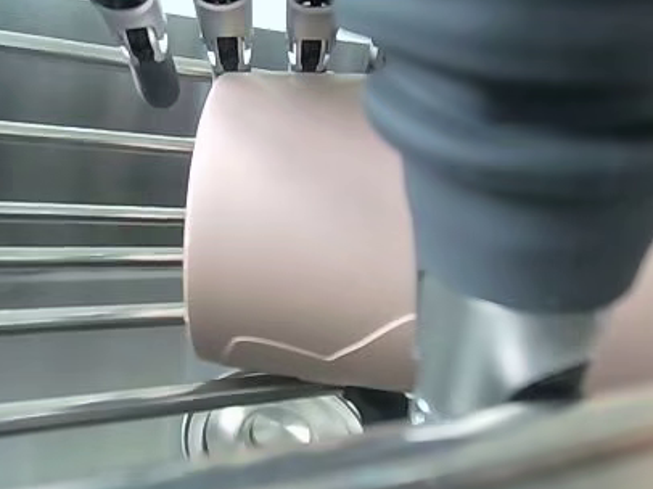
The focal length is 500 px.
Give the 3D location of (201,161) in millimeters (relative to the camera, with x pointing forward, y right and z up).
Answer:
(101, -25, 17)

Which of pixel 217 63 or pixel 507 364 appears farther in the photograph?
pixel 217 63

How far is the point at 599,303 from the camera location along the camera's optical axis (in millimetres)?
65

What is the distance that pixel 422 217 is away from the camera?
71 mm

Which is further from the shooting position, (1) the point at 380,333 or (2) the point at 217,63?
(2) the point at 217,63

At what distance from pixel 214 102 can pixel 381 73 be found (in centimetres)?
5.4

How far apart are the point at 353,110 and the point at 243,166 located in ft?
0.09

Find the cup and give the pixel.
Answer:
[298, 224]

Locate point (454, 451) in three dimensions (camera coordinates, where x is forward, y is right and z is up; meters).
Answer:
(0.071, 0.017, -0.028)

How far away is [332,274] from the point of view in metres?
0.10

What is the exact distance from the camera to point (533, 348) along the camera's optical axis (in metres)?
0.07

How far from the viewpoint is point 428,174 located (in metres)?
0.07

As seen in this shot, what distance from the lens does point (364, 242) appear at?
0.307ft

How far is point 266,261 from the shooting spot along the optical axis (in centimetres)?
9.7

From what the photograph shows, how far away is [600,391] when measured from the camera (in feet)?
0.27

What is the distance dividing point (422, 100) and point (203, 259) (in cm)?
5.6

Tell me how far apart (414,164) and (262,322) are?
50 mm

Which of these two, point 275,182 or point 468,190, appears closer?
point 468,190
